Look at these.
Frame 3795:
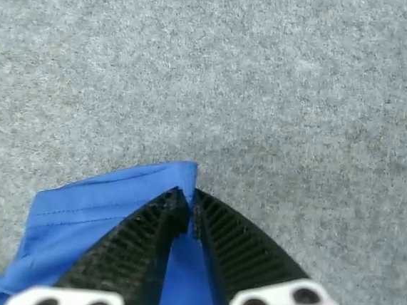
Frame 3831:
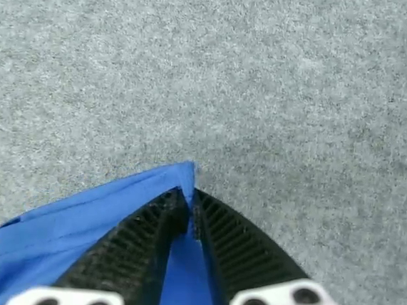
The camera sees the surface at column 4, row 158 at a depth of 20.2cm.
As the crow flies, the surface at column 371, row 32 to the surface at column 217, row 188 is 13.6cm.
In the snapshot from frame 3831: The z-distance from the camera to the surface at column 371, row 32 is 19.9cm.
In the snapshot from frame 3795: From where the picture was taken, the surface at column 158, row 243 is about 10.3cm away.
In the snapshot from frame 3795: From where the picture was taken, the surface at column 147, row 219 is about 11.5cm away.
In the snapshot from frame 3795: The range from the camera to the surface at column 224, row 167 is 19.8cm.
